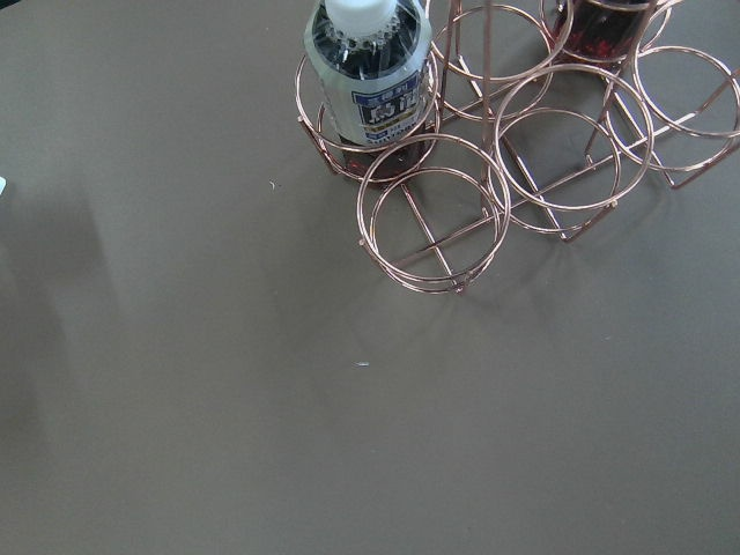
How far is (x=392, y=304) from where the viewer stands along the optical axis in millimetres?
416

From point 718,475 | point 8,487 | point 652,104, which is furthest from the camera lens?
point 8,487

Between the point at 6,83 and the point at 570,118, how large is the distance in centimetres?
49.5

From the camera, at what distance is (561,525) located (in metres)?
0.380

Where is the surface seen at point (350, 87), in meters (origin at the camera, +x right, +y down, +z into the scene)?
(-0.009, -0.092, 0.255)

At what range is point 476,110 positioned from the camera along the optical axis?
429 millimetres

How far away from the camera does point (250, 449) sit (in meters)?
0.416

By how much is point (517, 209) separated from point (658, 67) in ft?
0.506

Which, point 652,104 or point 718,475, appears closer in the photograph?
point 718,475

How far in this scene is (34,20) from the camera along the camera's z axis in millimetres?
493

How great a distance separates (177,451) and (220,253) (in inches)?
6.30

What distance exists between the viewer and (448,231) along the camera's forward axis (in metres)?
0.418

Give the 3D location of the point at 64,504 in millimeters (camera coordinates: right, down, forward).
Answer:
(-246, 180, 430)

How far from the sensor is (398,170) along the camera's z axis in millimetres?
383

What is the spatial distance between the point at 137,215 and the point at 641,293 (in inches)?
15.92

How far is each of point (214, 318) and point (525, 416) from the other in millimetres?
252

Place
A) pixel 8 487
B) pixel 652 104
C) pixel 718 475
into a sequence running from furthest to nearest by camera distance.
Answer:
pixel 8 487
pixel 652 104
pixel 718 475

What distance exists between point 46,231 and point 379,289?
294 mm

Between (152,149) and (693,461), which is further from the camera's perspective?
(152,149)

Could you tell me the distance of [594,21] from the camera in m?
0.355

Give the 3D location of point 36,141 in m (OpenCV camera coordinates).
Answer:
(-0.296, -0.123, 0.475)

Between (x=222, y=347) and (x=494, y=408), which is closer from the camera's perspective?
(x=494, y=408)

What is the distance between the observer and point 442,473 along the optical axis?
39.5 cm
